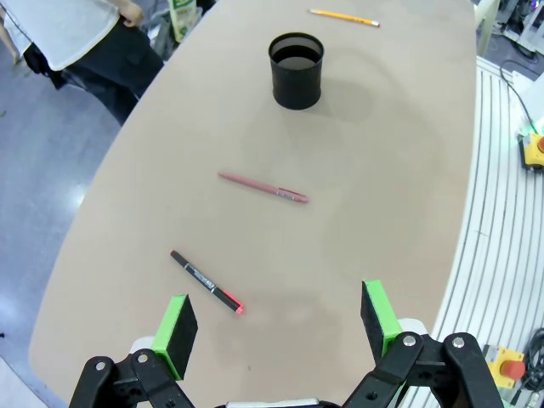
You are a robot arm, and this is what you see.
**Camera-to-point (521, 61) range, in centimeters? Leave out the unit.**
160.3

**Give me the depth of point (309, 53). Report lengths in centimeters. Leave out the unit.**
44.5

**Tell me the distance between the camera and point (130, 291). Report lengths in centimeters. Leave out the unit.**
42.8

**Now determine: point (499, 325) or point (44, 138), which is farther from the camera?**
point (44, 138)

**How far off is point (145, 177) from whoever took this picture, in centimeters? Leave out the unit.**
48.1

**What's the camera's distance to point (476, 383), in centimeters? Leave out the unit.**
6.9

**Judging from the image, how far is point (476, 383) from point (130, 291), in centimeters? Leave out the unit.**
46.3

